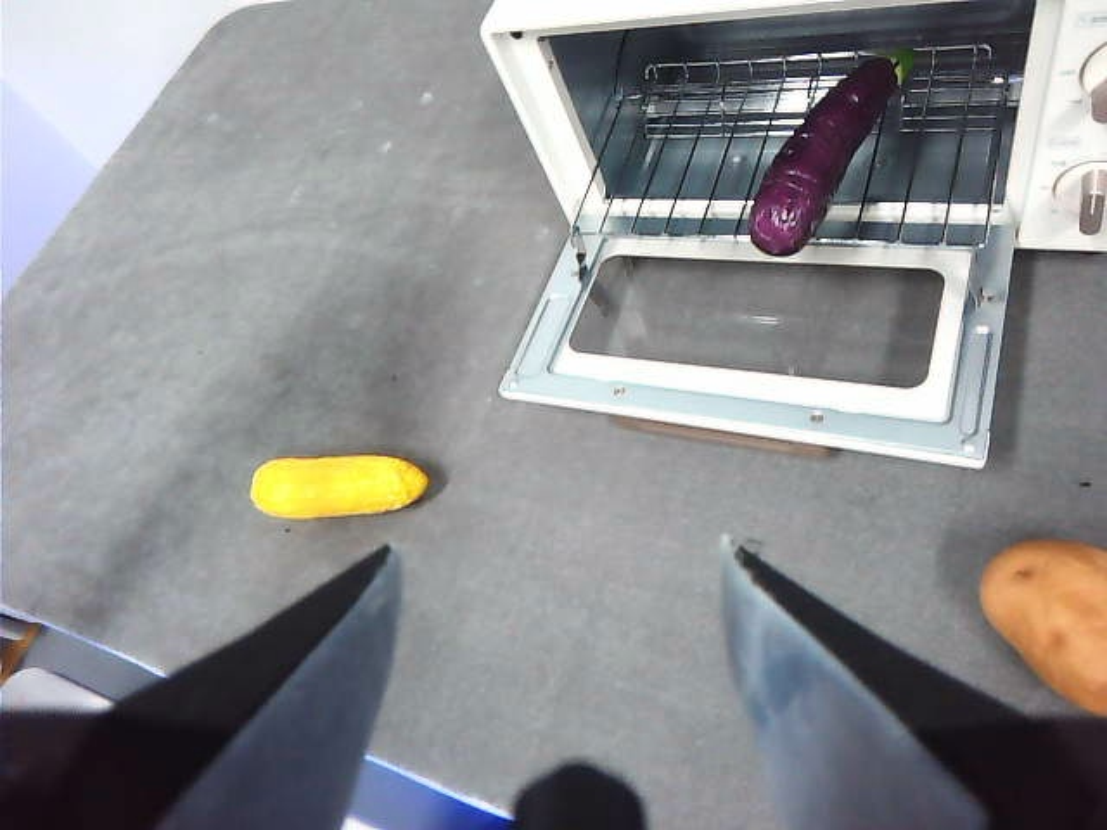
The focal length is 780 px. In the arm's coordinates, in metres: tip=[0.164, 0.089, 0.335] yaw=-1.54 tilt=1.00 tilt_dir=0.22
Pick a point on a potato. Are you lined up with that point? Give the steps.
Potato: at (1050, 616)
Where the gripper would land if lowered vertically: below the picture
Error right in the picture ≈ 0.146 m
Error up in the picture ≈ 0.078 m
Picture right, in the arm's axes = (cos(yaw), sin(yaw)) = (cos(-1.54), sin(-1.54)) = (0.031, -1.000)
Picture up, in the arm's axes = (-sin(yaw), cos(yaw)) = (1.000, 0.031)
Move = error right · picture right + error up · picture up = 0.146 · (0.031, -1.000) + 0.078 · (1.000, 0.031) = (0.083, -0.144) m
New position = tip + move = (0.164, 0.089) + (0.083, -0.144) = (0.247, -0.055) m
Distance to move = √(0.083² + (-0.144)²) = 0.166 m
Lined up (within 0.02 m)? 0.166 ≥ 0.02, so no
